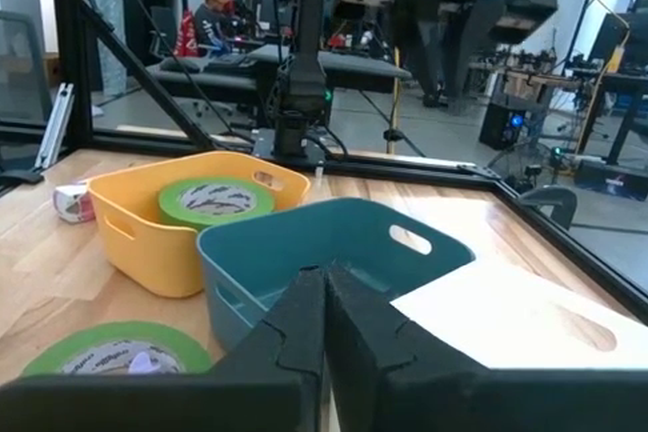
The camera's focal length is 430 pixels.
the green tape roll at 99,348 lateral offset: 0.14 m to the left.
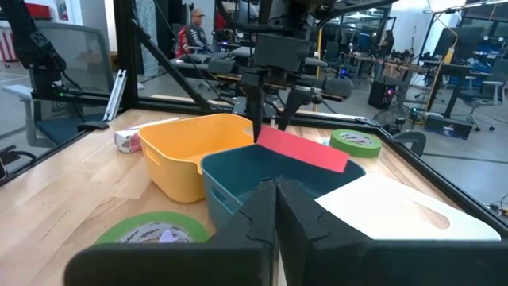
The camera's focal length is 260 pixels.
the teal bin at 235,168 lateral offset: 0.04 m to the left.
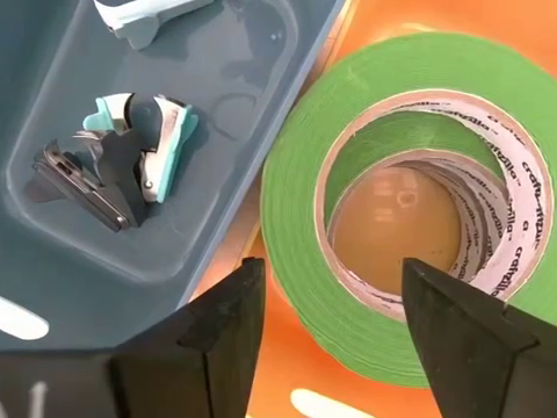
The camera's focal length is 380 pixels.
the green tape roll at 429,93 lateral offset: 0.03 m to the right.
